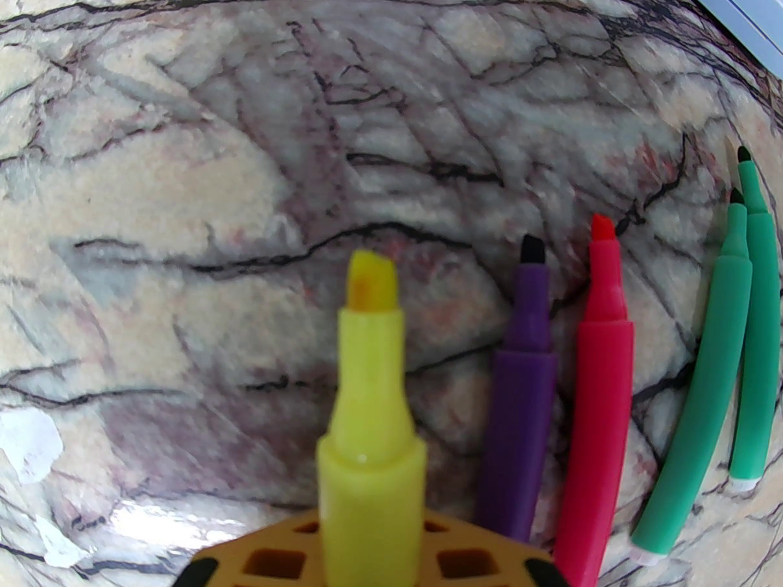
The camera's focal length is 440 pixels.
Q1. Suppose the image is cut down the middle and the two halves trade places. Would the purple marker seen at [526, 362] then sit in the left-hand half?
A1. yes

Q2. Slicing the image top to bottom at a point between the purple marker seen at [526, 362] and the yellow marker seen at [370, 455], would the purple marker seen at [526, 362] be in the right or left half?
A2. right

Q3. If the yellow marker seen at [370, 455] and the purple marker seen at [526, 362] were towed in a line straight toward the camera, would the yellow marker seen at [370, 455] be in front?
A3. yes

